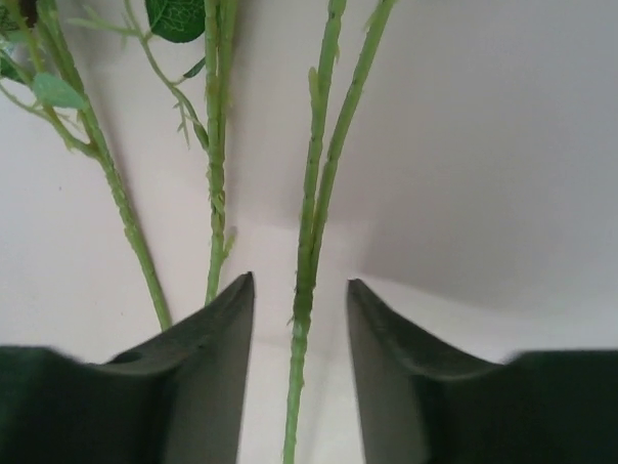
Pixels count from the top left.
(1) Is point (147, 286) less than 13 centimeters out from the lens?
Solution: no
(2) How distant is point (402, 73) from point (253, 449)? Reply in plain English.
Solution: Straight line: 19.1 centimeters.
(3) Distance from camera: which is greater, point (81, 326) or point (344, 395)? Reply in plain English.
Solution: Point (81, 326) is farther.
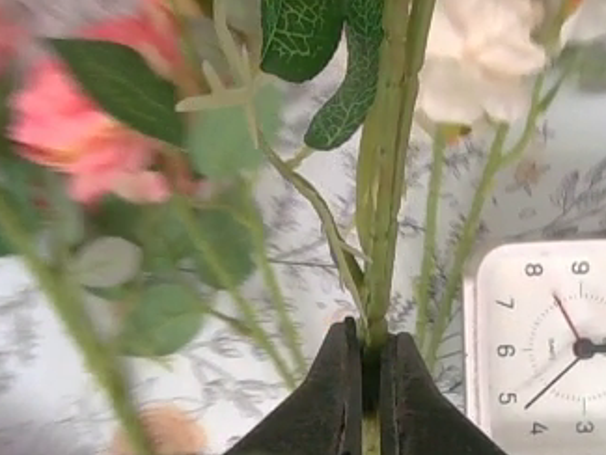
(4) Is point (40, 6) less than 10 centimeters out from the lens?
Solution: no
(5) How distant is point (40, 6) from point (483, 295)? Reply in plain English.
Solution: Straight line: 21.5 centimeters.
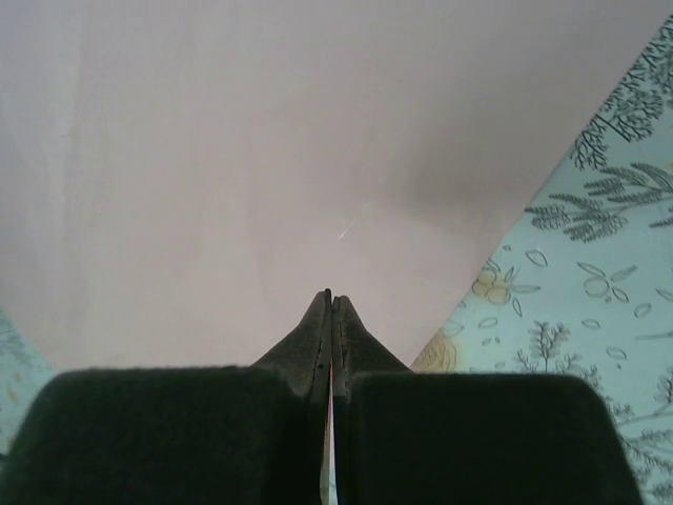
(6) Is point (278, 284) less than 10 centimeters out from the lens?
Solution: no
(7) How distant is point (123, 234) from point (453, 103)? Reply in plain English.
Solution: Straight line: 22.9 centimeters.
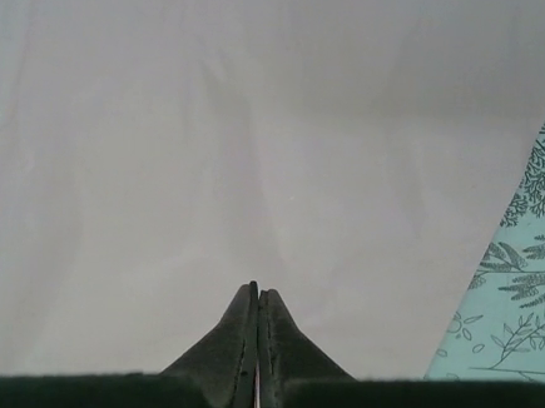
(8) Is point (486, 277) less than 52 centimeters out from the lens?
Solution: yes
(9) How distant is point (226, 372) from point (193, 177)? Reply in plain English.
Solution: Straight line: 18.4 centimeters.
